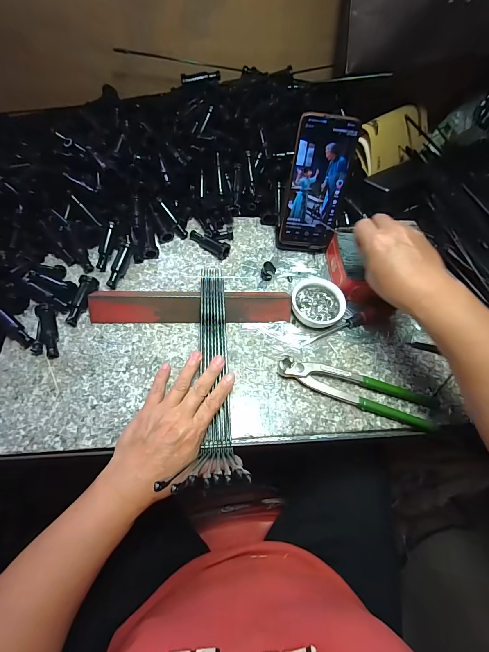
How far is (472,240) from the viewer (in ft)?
1.528

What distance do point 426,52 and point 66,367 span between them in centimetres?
65.6

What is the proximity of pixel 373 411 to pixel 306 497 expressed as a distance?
0.735 ft

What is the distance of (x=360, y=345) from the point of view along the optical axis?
17.10 inches

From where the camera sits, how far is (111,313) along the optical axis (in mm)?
407

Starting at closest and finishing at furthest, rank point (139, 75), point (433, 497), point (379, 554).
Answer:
point (379, 554) → point (139, 75) → point (433, 497)

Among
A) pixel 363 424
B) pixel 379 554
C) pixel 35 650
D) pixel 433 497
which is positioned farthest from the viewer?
pixel 433 497

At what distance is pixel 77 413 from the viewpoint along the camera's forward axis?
1.166 ft

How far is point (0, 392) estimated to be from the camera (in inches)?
14.18

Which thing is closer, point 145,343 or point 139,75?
point 145,343

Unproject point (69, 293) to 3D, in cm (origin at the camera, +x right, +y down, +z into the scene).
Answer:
(-22.5, -4.1, 40.7)

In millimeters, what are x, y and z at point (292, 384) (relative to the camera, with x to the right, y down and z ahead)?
(60, 73, 396)

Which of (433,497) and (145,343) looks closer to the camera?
(145,343)

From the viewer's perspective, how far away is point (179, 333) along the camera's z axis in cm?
41.6

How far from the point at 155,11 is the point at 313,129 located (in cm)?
33.5

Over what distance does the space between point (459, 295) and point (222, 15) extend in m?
0.555

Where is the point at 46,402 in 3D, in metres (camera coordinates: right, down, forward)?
(-0.223, 0.087, 0.358)

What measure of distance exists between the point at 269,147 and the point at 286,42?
19.5cm

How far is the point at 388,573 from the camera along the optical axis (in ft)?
1.453

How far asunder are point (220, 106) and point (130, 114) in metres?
0.156

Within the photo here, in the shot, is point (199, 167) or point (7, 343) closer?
point (7, 343)

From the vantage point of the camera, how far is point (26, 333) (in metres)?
0.386

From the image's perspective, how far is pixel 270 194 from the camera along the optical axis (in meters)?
0.502
